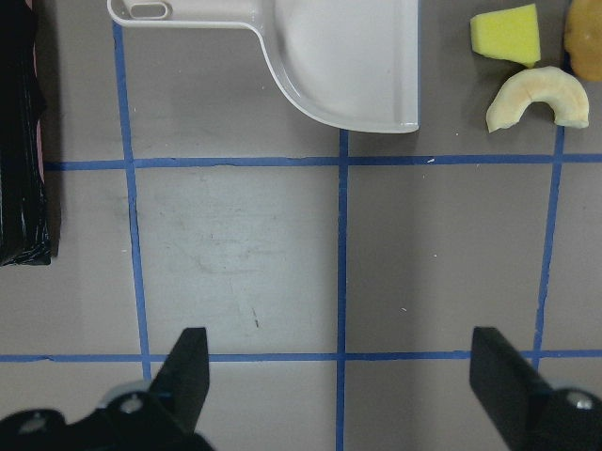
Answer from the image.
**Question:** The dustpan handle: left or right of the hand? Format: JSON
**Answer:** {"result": "left"}

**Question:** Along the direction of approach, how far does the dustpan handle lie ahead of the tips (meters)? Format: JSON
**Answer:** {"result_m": 0.265}

